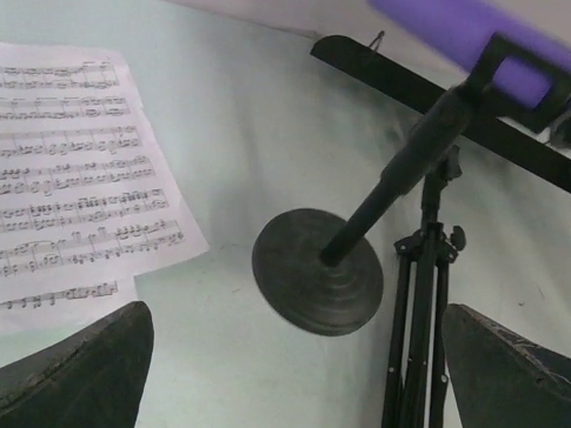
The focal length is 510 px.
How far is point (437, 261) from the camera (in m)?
0.546
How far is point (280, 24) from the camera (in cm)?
74.2
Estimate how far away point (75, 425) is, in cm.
10.0
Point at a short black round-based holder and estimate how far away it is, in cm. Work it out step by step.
Pixel: (317, 272)
Endpoints: (265, 228), (371, 318)
Size in the image = √((371 - 265)² + (318 - 228)²) = 139 px
Actual size ≈ 10.8 cm
Distance = focal length · actual size / size in the image = 510 · 10.8 / 139 = 39.6 cm
